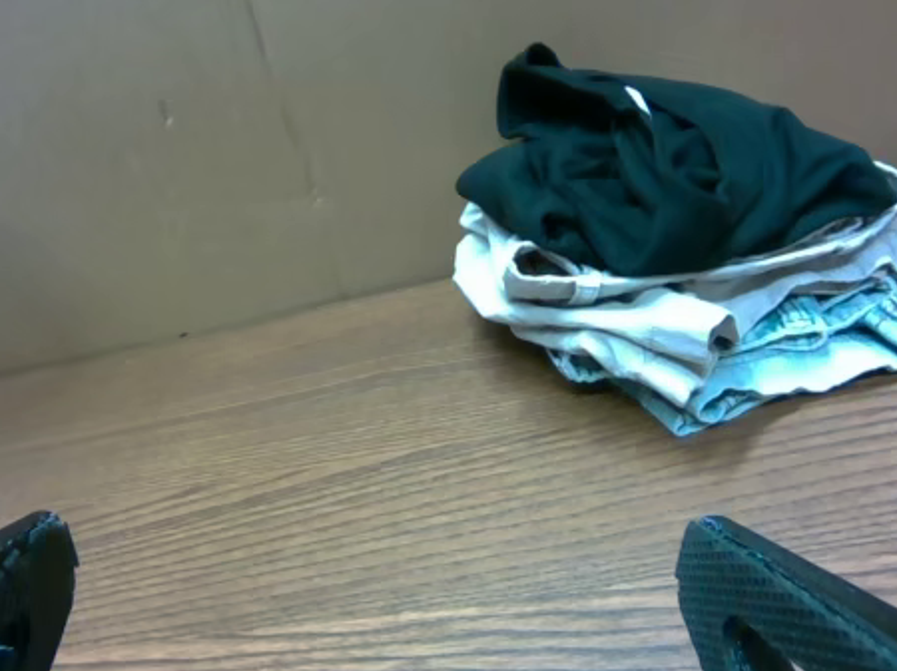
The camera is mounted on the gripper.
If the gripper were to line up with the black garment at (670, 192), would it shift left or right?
Right
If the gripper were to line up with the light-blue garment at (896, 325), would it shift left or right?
Right
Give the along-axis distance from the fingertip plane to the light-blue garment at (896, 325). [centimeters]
Approximately 24.2 centimeters
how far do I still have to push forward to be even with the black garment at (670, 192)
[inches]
Approximately 10.5 inches
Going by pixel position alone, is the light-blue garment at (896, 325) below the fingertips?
No
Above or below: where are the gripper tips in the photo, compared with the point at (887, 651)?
Above
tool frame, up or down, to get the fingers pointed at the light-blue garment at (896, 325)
Down
